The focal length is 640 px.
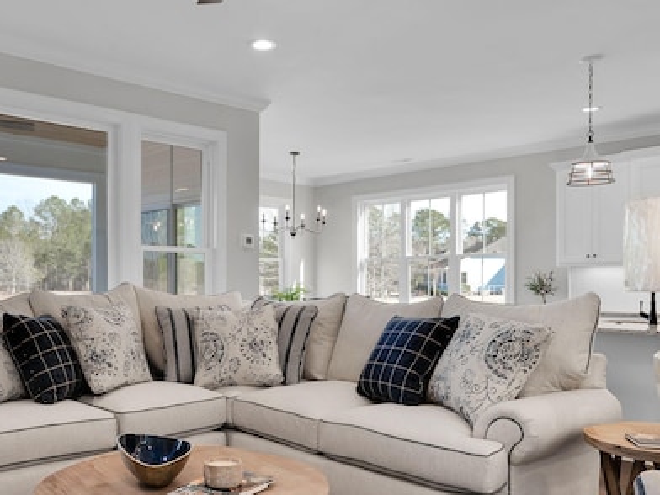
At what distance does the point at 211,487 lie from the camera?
1.86 meters

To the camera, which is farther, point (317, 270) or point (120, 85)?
point (317, 270)

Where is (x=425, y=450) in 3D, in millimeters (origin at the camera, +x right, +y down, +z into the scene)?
(350, 759, 2421)

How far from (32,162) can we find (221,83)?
5.03ft

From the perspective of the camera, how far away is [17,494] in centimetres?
247

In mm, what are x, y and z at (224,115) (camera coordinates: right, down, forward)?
(-865, -1077, 5213)

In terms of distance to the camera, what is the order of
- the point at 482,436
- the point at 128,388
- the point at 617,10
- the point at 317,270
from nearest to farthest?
the point at 482,436 < the point at 128,388 < the point at 617,10 < the point at 317,270

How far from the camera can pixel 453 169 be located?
324 inches

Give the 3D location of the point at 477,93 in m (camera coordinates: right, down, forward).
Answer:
(1.17, -1.23, 5.39)

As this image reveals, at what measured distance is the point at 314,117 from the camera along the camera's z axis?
6.00 metres

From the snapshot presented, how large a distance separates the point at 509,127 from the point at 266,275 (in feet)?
13.3

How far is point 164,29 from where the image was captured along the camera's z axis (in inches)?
151

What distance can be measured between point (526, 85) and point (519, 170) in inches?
100

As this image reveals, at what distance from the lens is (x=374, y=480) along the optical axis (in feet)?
8.54

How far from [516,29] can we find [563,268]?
3792mm

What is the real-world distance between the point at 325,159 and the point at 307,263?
6.94 ft

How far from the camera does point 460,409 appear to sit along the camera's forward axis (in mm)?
2716

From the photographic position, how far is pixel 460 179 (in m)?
8.16

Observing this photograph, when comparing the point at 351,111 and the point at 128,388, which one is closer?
the point at 128,388

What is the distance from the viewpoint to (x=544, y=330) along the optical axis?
2731 millimetres

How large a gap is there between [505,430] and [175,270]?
3.18 metres

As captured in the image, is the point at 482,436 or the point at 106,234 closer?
the point at 482,436

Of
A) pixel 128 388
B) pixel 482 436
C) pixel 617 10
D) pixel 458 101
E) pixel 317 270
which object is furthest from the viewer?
pixel 317 270
